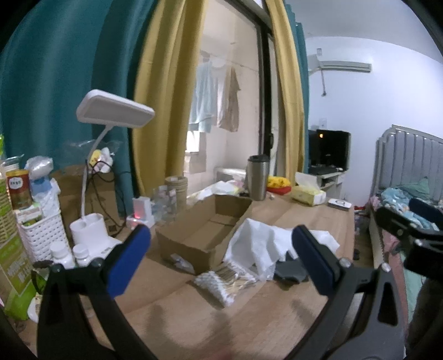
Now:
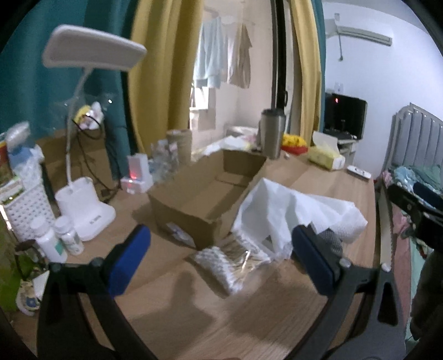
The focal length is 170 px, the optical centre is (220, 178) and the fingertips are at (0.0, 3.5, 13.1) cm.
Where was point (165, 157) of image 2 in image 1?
[166, 201]
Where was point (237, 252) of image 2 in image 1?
[229, 274]
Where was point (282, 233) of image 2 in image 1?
[264, 259]
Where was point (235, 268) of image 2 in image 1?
[227, 286]
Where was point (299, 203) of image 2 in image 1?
[278, 236]
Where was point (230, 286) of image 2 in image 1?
[224, 299]
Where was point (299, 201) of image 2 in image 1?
[278, 235]
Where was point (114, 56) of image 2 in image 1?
[131, 118]
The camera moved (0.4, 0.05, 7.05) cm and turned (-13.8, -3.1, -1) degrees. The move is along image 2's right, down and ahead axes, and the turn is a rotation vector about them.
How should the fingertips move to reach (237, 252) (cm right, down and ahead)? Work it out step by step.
In image 1: (229, 274)
Lens distortion: too large to triangulate
Depth ≈ 19.1 cm
Right of the camera ≈ 2.1 cm
Down from the camera ≈ 9.0 cm
Offset = (right, down, depth) - fingertips = (2.1, 9.0, 19.1) - (0.0, 3.5, 13.1) = (2.1, 5.5, 6.0) cm
Between the fingers? no
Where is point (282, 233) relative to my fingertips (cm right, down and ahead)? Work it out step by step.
In image 1: (264, 259)
Lens distortion: too large to triangulate
Depth ≈ 21.5 cm
Right of the camera ≈ 8.6 cm
Down from the camera ≈ 7.6 cm
Offset = (right, down, depth) - fingertips = (8.6, 7.6, 21.5) - (0.0, 3.5, 13.1) = (8.6, 4.1, 8.4) cm
Between the fingers? no
